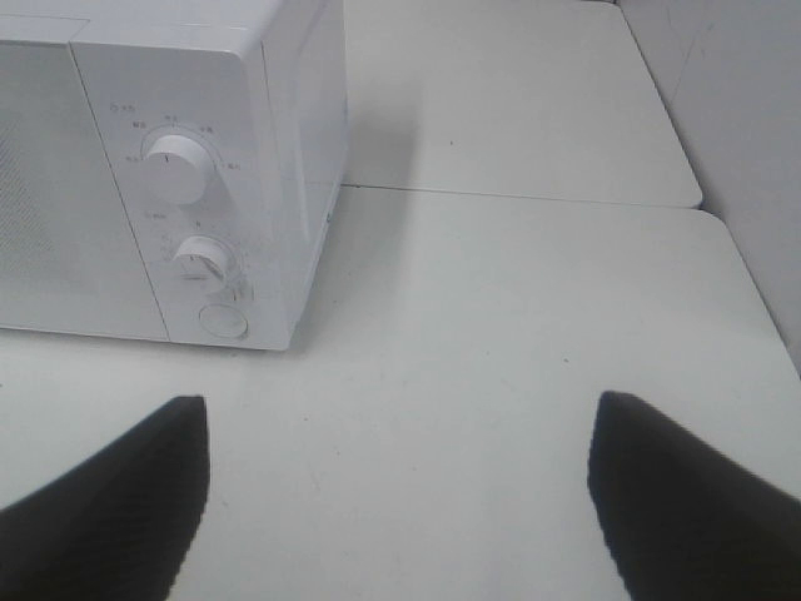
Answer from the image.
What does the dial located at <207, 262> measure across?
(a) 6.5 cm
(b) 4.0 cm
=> (b)
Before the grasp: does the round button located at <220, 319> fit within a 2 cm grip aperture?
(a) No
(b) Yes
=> (a)
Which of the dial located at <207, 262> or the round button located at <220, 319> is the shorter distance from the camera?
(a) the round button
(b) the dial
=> (b)
